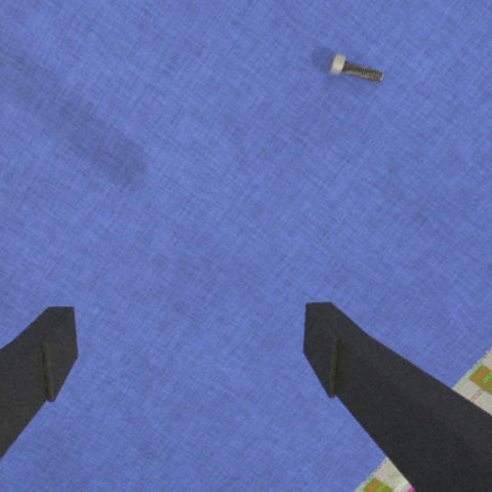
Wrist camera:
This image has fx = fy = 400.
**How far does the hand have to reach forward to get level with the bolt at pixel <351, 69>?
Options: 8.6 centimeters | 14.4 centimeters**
8.6 centimeters

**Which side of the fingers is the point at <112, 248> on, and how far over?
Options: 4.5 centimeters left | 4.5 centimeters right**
4.5 centimeters left

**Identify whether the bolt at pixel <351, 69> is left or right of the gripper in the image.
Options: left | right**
right

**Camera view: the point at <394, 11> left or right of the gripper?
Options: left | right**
right

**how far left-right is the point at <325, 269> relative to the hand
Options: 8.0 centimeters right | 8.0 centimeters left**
8.0 centimeters right

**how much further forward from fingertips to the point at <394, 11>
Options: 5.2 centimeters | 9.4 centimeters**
9.4 centimeters

